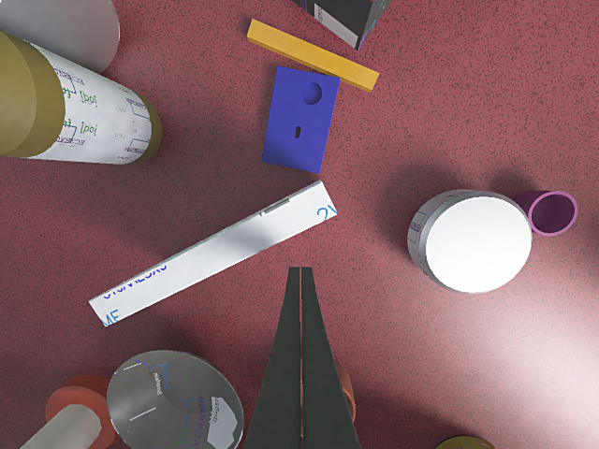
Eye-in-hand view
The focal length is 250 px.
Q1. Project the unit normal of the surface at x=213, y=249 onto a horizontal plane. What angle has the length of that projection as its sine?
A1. 0 degrees

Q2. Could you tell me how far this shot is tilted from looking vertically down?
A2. 12 degrees

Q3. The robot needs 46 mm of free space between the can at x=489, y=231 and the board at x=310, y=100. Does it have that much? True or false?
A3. True

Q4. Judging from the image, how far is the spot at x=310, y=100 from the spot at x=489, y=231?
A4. 178 mm

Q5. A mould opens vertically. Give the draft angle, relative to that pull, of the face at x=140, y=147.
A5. 0 degrees

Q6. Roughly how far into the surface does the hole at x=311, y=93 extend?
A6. 4 mm

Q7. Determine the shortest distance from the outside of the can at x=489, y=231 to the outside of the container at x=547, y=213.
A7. 5 mm

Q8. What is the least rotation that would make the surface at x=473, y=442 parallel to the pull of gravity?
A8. 0 degrees

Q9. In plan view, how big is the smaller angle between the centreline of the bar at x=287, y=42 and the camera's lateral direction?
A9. 23 degrees

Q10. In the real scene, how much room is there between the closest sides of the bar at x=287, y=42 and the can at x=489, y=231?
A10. 105 mm

